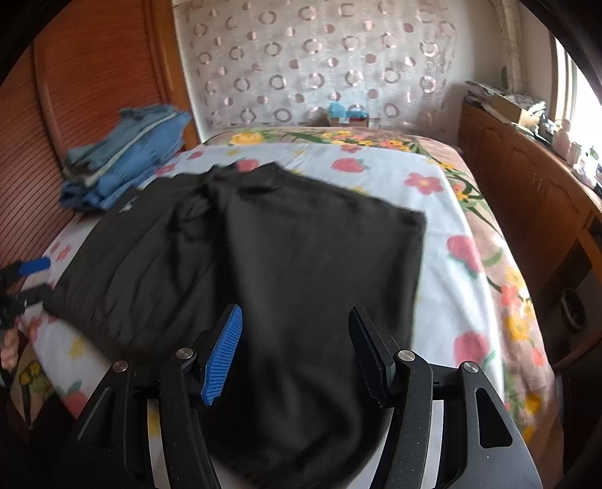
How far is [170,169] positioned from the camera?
1.246ft

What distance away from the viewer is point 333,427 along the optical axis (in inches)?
3.79

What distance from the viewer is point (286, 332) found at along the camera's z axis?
0.14 meters

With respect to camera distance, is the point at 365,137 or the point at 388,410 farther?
the point at 365,137

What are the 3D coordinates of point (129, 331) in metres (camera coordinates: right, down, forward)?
(-0.134, 0.067, 0.145)

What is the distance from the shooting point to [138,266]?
19.5 cm

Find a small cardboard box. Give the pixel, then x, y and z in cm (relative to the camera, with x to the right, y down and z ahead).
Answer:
[348, 119], at (42.1, -101.2, 157.1)

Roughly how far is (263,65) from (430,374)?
2.16m

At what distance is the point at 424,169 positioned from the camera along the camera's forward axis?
11.24 inches

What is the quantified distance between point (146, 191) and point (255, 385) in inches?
12.91

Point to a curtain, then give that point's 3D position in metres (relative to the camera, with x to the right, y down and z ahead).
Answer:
[320,60], at (0.207, -1.517, 1.396)

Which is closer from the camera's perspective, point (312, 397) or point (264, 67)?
point (312, 397)

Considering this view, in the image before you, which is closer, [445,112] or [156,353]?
[156,353]

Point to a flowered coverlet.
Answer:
(500, 278)

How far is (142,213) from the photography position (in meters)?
0.27

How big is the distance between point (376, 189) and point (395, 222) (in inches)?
2.71

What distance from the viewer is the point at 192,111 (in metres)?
1.85

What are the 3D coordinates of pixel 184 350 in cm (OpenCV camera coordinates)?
(-4.1, 3.8, 7.4)

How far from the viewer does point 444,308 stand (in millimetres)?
141

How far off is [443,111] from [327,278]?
2.08m
